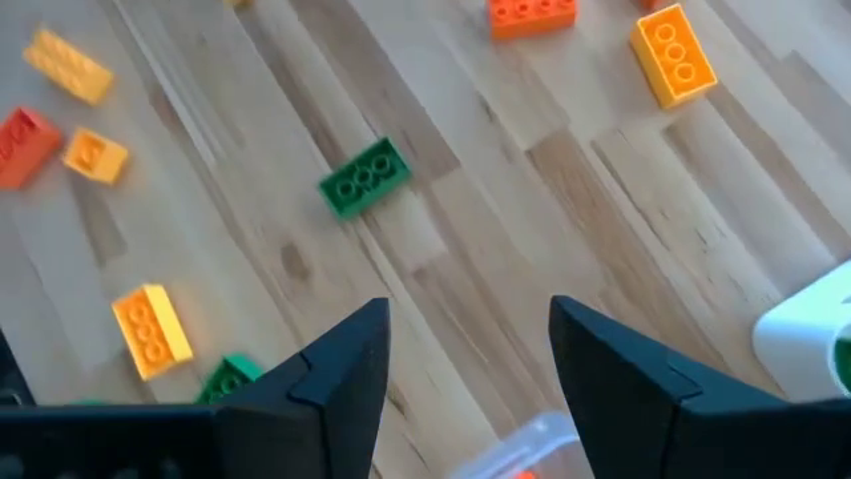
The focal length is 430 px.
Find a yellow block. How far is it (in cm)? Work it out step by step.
Pixel: (146, 314)
Opposite edges: (135, 292), (167, 367)
Apparent span = √((167 − 135)² + (367 − 292)²) = 82 px
Physical span ≈ 6.5 cm
Depth = focal length × physical span / apparent span = 430 × 6.5 / 82 = 34.1 cm
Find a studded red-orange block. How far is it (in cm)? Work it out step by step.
Pixel: (541, 21)
Opposite edges: (489, 19), (575, 19)
Apparent span = 575 − 489 = 86 px
Physical span ≈ 6.5 cm
Depth = focal length × physical span / apparent span = 430 × 6.5 / 86 = 32.5 cm
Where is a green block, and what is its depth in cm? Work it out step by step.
Pixel: (353, 188)
Opposite edges: (329, 205), (399, 156)
Apparent span = √((399 − 329)² + (205 − 156)²) = 85 px
Physical span ≈ 6.5 cm
Depth = focal length × physical span / apparent span = 430 × 6.5 / 85 = 32.9 cm
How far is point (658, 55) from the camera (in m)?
0.310
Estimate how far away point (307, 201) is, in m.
0.345
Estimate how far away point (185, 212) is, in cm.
35.5
